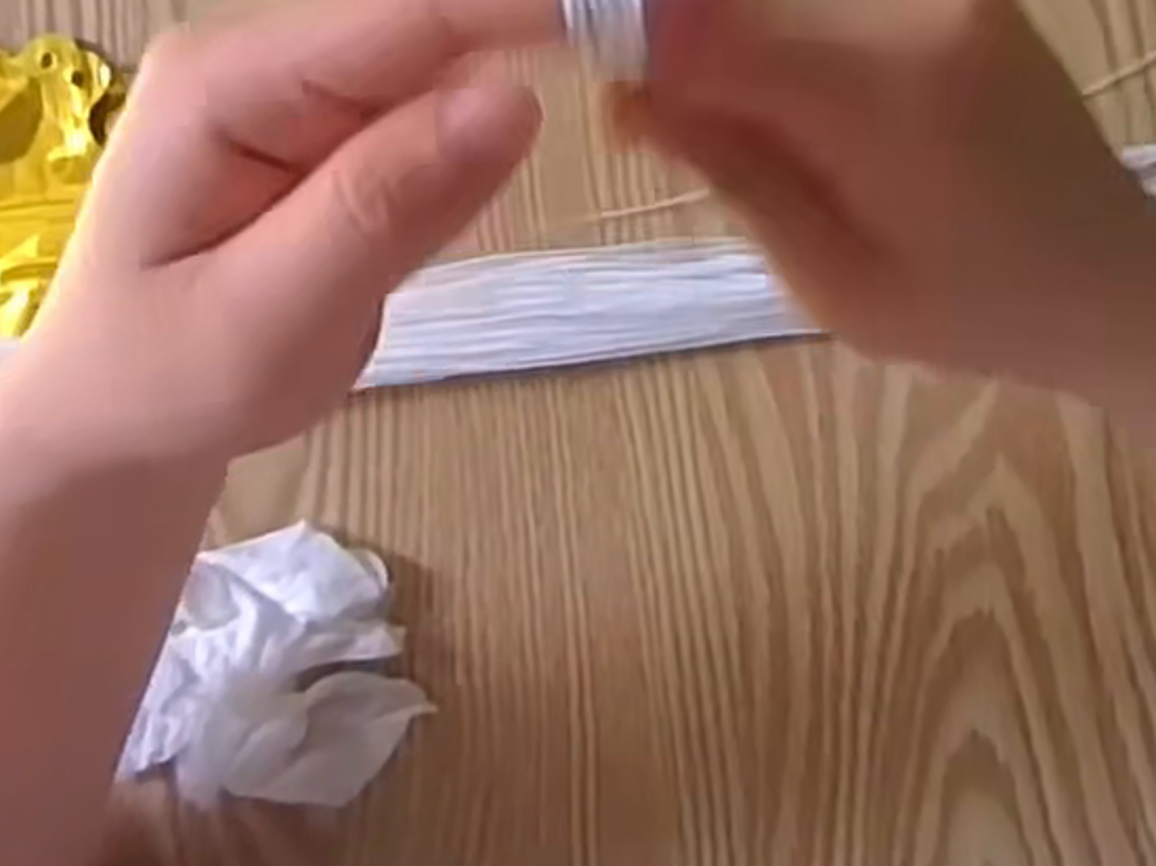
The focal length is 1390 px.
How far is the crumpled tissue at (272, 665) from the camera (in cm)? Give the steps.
Edge pixels: (139, 709), (428, 709)
Actual span ≈ 7.7 cm
Span in pixels = 428 - 139 = 289 px
Depth = focal length × actual span / span in pixels = 1390 × 7.7 / 289 = 37.0 cm
